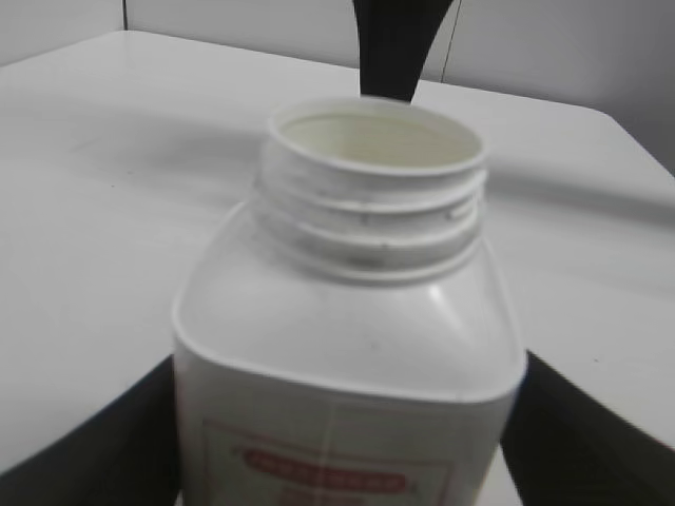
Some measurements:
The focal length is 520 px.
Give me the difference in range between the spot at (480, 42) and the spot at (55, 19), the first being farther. 11.4 centimeters
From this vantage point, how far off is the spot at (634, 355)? 24.6 centimeters
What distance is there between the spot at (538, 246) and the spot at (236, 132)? 24.5 centimeters
